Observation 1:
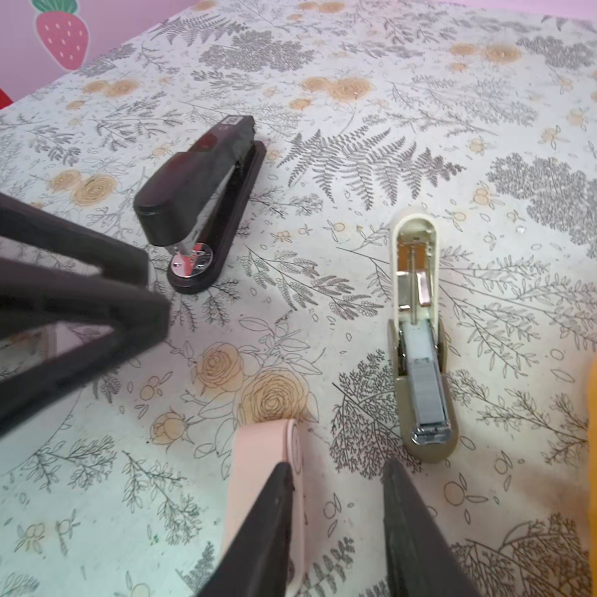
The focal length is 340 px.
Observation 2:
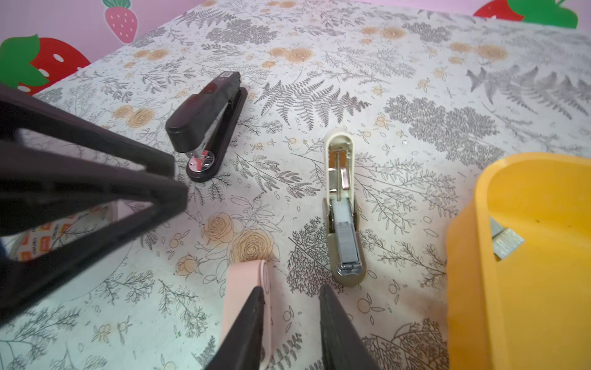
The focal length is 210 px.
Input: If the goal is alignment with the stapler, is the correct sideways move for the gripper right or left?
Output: left
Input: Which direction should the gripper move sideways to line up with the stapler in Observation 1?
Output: left
